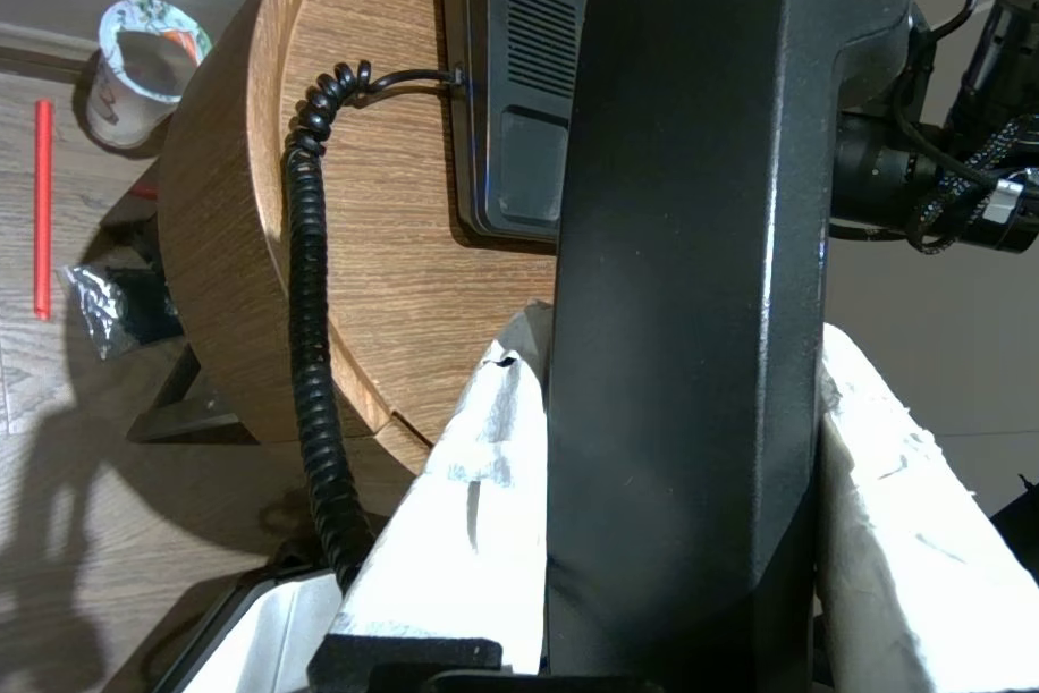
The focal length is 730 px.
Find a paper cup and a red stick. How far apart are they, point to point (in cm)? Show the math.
Paper cup: pixel (153, 39), depth ≈ 67.6 cm
Red stick: pixel (42, 104), depth ≈ 76.0 cm
Gap across the image ≈ 17.3 cm
Depth gap = 76.0 − 67.6 = 8.4 cm
Straight-line distance = √(gap across the image² + depth gap²) = √(17.3² + 8.4²) = 19.2 cm
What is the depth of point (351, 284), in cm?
34.1
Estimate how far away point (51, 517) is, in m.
0.720
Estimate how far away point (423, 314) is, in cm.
36.8
